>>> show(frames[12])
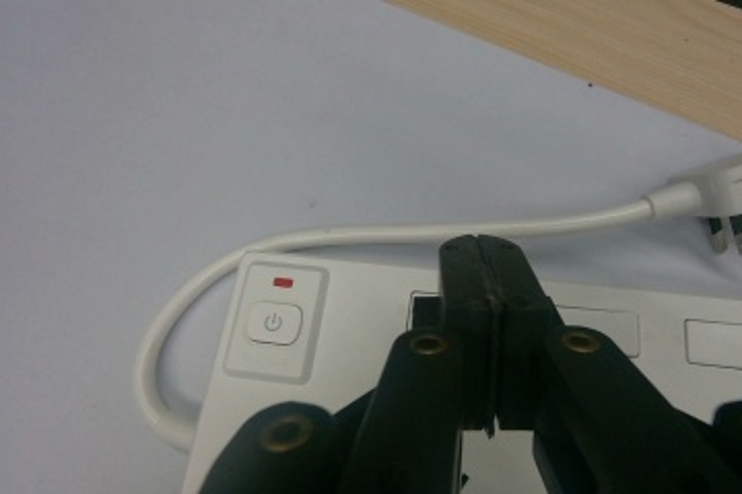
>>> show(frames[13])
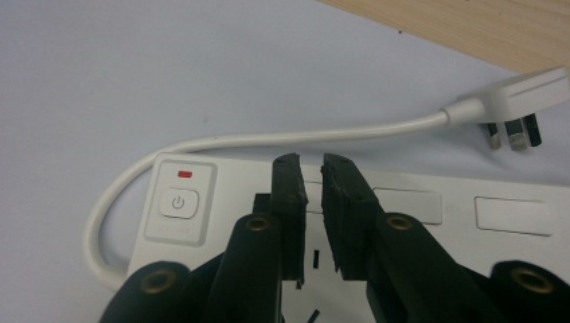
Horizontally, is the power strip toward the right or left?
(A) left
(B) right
B

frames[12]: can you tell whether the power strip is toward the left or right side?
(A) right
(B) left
A

